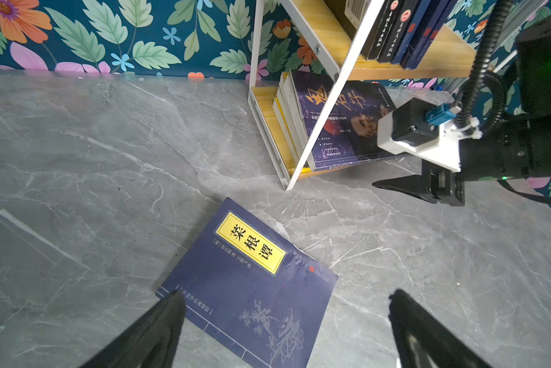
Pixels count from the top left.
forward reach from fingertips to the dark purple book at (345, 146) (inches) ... 9
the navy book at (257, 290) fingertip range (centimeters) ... 18
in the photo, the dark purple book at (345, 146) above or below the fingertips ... above
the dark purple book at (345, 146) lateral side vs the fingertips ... right
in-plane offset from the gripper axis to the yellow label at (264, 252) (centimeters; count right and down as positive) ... [-3, 11]
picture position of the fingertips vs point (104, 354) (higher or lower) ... higher
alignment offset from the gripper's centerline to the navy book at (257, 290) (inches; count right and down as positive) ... [-1, 5]
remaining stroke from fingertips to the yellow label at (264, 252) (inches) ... 6
